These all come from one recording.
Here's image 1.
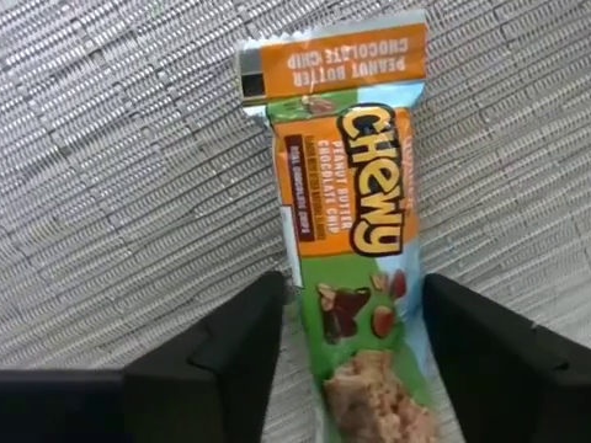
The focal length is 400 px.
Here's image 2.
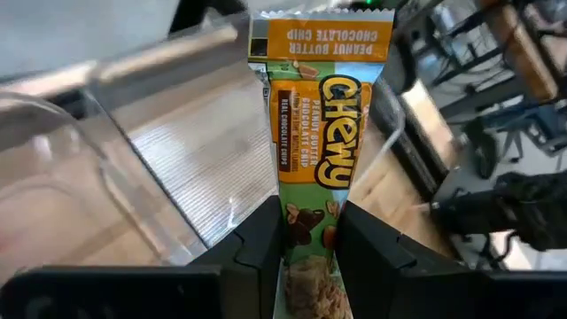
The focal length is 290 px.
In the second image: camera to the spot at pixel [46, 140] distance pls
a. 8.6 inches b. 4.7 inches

a.

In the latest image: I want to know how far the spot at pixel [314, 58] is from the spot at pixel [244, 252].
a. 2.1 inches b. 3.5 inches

a.

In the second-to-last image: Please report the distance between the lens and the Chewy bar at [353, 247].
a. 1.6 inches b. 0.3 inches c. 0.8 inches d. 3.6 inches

d.

